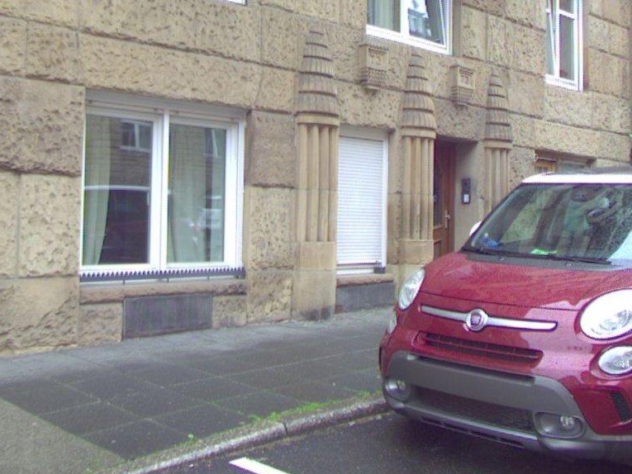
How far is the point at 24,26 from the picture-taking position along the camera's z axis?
649cm

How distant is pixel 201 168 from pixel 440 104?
3.61 meters

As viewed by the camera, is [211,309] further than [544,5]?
No

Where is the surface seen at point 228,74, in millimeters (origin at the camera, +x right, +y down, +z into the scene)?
(-887, -1569, 8117)

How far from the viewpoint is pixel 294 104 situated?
885 centimetres

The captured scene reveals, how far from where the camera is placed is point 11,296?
6539mm

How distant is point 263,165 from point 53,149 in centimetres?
245

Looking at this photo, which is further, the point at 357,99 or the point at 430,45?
the point at 430,45

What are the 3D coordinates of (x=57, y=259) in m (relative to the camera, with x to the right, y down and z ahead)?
(-2.21, 0.19, 6.82)

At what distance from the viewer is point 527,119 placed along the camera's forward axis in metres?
12.5

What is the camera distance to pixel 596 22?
14.1 metres

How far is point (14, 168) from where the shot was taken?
254 inches

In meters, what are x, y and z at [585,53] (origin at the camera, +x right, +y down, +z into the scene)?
(4.42, -2.96, 14.11)

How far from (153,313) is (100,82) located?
216 cm

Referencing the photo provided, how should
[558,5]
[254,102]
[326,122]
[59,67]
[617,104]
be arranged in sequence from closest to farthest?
[59,67] → [254,102] → [326,122] → [558,5] → [617,104]

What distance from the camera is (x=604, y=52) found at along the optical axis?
14.3 metres

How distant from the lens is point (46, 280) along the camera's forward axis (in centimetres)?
677

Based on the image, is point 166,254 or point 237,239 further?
point 237,239

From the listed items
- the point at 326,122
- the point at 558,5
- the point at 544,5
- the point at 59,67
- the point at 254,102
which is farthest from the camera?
the point at 558,5

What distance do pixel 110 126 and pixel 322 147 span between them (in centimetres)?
266

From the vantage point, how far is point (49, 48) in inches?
262

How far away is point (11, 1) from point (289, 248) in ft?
12.6

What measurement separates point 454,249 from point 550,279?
107cm
